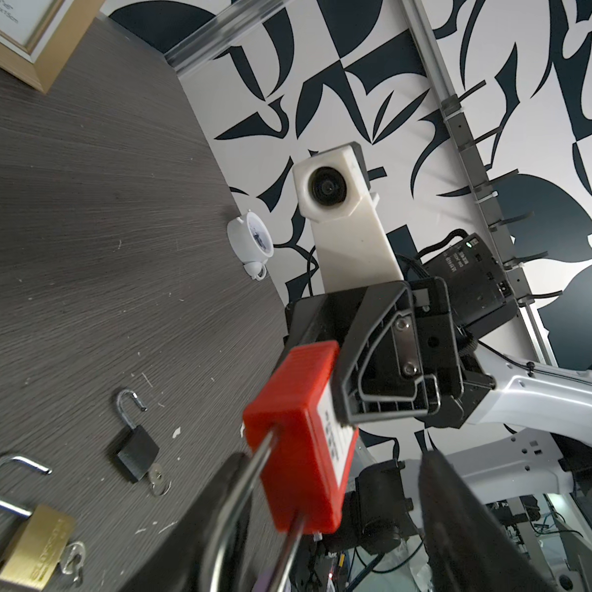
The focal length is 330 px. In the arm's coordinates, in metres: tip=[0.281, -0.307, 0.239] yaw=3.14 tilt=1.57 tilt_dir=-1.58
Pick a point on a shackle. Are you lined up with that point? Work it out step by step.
Shackle: pixel (260, 461)
Where the gripper would land, going straight down: (328, 475)
Offset right in the picture: about -0.021 m
Offset up in the picture: about -0.008 m, after correcting for the viewing angle (in raw pixels, the point is above the landing spot)
Picture right, in the arm's axes = (cos(yaw), sin(yaw)) = (cos(3.14), sin(3.14)) = (-1.000, 0.002)
Picture up, in the arm's axes = (-sin(yaw), cos(yaw)) = (-0.002, -1.000)
Move = offset right * picture right + offset up * picture up = -0.021 * (-1.000, 0.002) + (-0.008) * (-0.002, -1.000) = (0.021, 0.008) m
New position = tip + move = (0.281, -0.307) + (0.021, 0.008) = (0.302, -0.299) m
Length of the move = sqrt(0.021^2 + 0.008^2) = 0.022 m
Lined up (within 0.02 m)? 0.022 >= 0.02, so no
